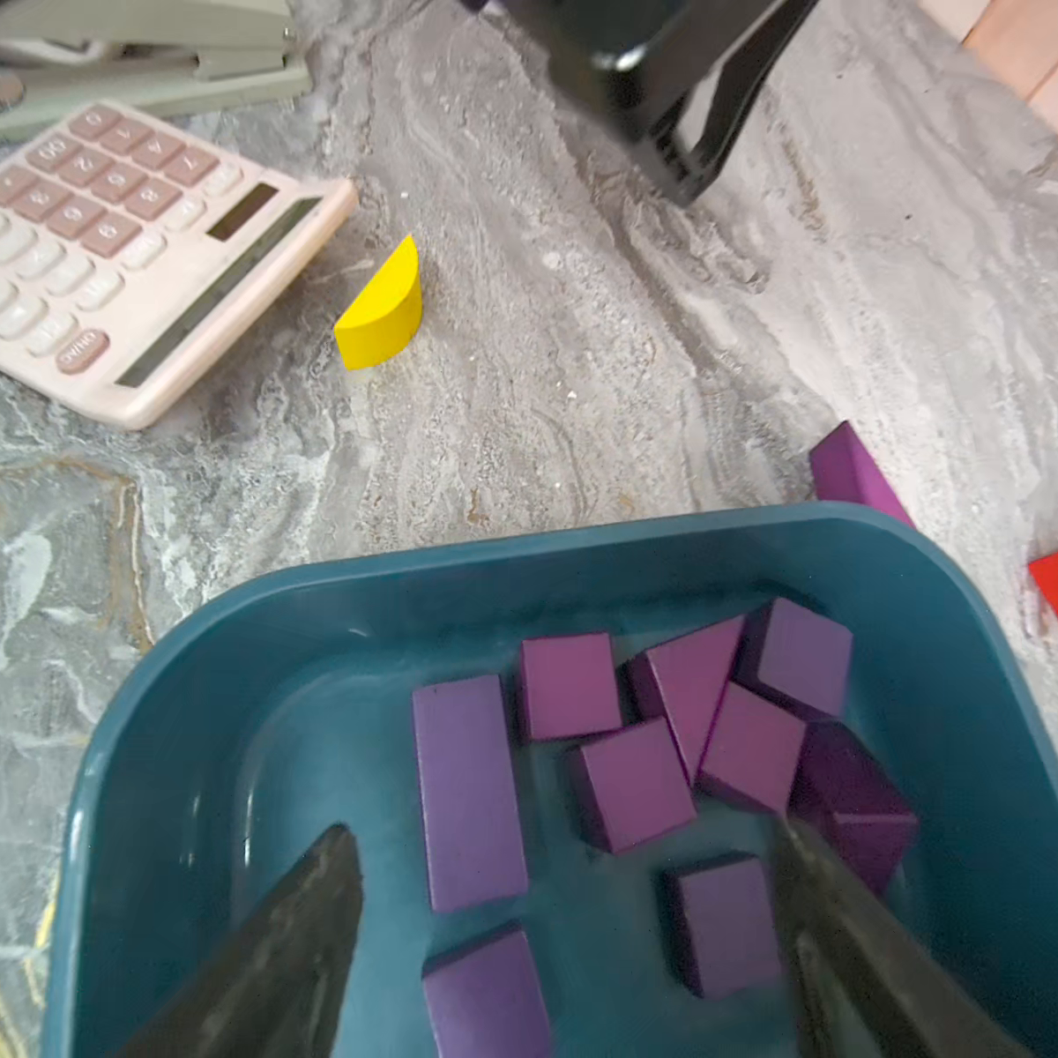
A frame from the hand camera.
If the purple wedge brick at x=849, y=802 is handed over to where the purple block at x=473, y=835 sits, which way does it travel in the image, left or right?
left
Sweeping a vertical line from the image's left edge toward its right, would it reach the purple wedge brick at x=849, y=802 before the purple block at x=473, y=835?
no
